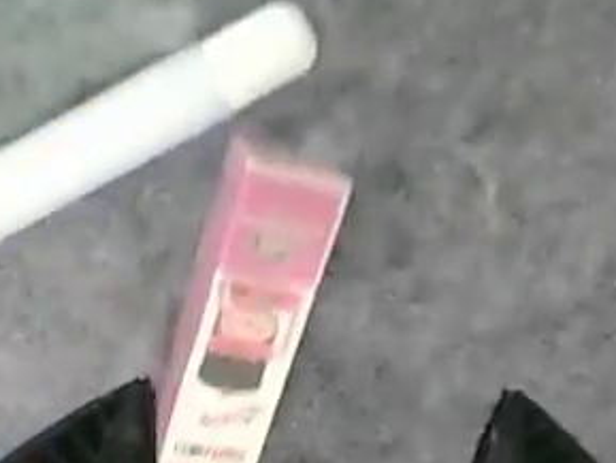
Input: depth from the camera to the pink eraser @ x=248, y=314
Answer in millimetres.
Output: 151 millimetres
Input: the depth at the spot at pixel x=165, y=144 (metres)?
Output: 0.148 metres
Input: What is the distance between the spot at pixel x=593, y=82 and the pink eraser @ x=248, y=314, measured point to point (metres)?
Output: 0.065 metres
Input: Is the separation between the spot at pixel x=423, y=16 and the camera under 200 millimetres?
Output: Yes
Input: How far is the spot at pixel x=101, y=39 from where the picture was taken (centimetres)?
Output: 14.6 centimetres
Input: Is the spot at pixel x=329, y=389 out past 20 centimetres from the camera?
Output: No
